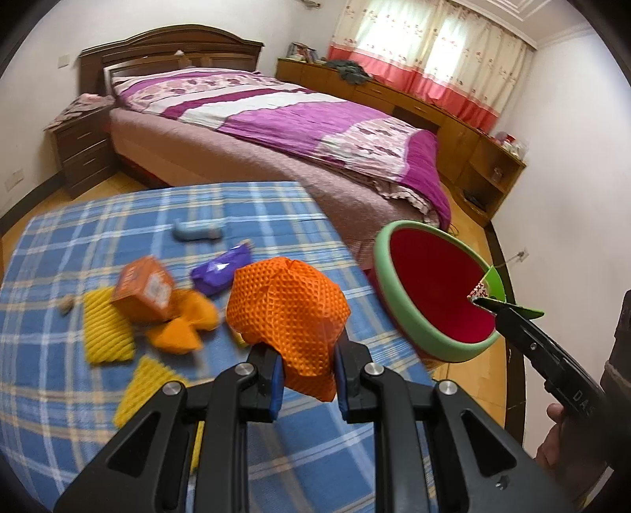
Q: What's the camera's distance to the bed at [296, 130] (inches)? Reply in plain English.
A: I'd say 30.2 in.
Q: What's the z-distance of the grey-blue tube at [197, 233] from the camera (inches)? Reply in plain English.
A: I'd estimate 11.0 in.
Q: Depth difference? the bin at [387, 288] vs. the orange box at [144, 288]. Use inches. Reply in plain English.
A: About 4.4 in.
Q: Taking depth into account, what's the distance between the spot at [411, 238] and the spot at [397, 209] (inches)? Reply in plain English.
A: About 11.9 in apart.
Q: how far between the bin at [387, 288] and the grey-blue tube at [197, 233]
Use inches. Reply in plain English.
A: About 9.5 in.
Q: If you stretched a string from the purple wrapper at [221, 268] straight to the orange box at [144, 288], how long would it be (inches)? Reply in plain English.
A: Estimated: 3.4 in.
